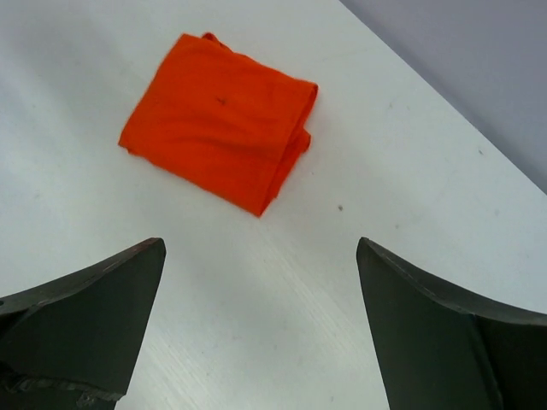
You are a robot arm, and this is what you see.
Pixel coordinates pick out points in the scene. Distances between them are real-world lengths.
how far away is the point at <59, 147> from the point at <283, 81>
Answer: ~0.300 m
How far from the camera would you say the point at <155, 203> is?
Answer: ~0.414 m
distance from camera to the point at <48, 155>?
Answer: ~0.426 m
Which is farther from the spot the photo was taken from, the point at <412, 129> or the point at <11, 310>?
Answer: The point at <412, 129>
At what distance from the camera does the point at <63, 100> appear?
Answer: ~0.446 m
